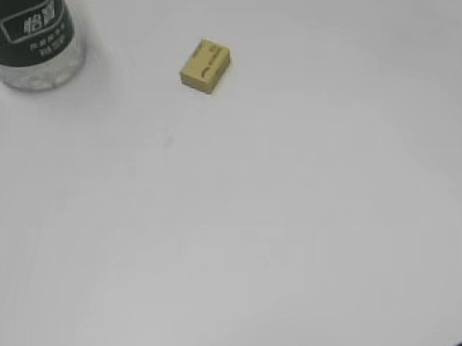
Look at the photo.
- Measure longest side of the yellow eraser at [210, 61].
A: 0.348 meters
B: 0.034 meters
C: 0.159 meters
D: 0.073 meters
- B: 0.034 meters
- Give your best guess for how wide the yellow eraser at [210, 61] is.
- 0.024 meters
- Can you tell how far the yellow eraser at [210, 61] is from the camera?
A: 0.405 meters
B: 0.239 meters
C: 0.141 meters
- A: 0.405 meters
